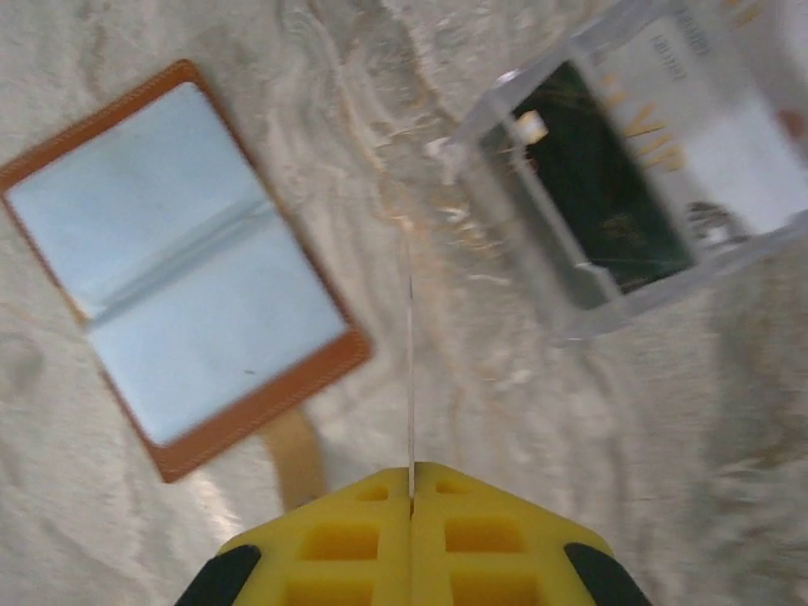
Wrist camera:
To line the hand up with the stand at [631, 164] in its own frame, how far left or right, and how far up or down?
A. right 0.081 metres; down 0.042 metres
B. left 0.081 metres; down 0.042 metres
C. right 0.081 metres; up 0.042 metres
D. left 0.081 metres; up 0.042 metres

C. right 0.081 metres; up 0.042 metres

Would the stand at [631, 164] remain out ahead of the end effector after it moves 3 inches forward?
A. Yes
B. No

A. Yes

